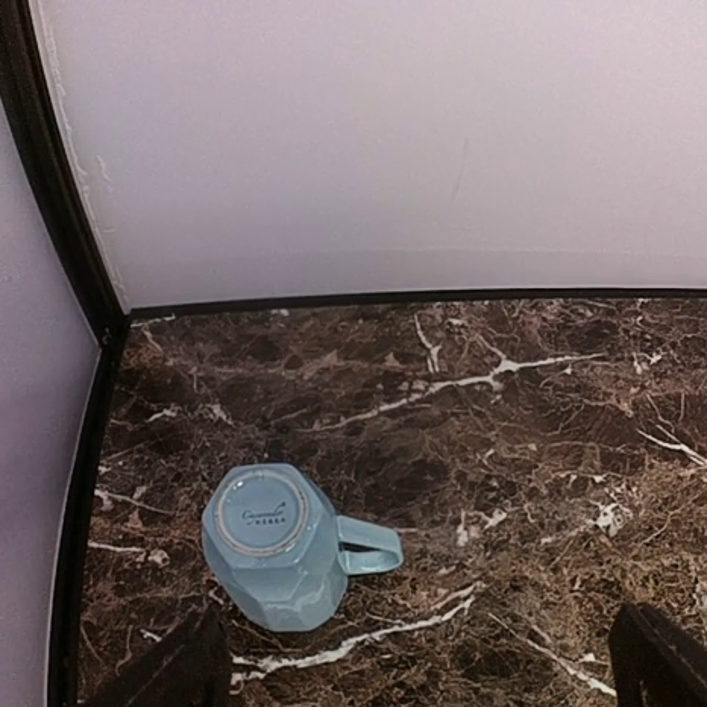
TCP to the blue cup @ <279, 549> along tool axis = 11.4 cm
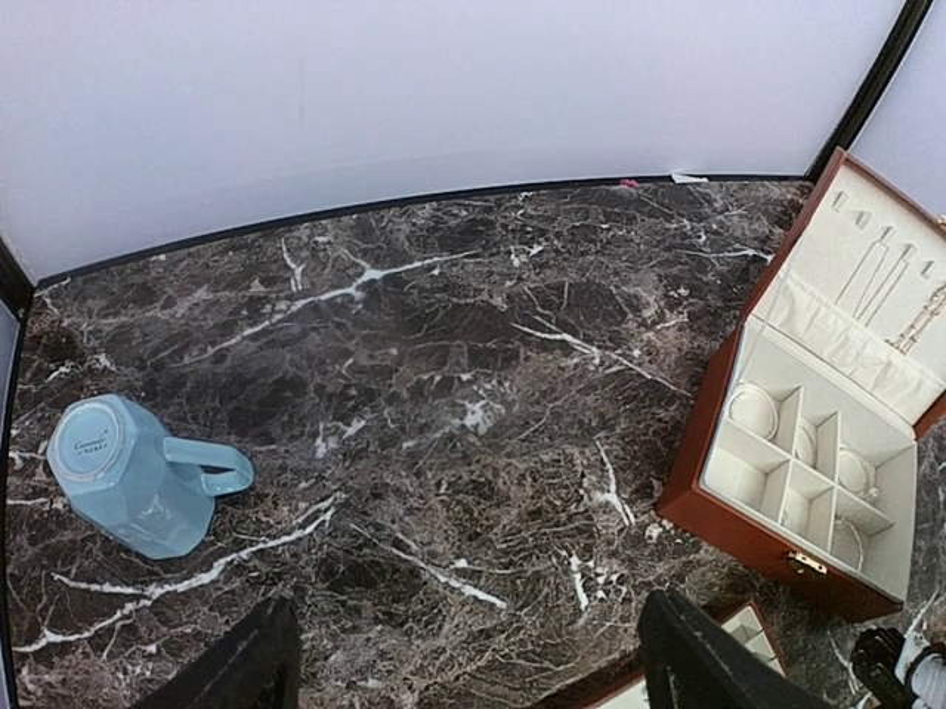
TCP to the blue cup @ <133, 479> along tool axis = 11.4 cm
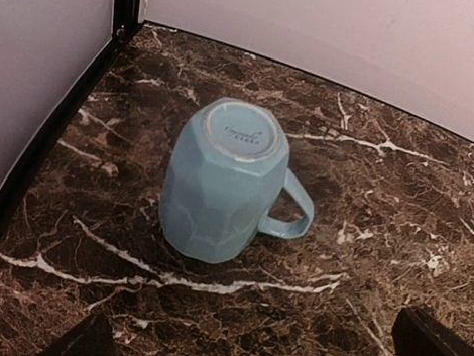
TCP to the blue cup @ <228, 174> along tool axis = 10.6 cm
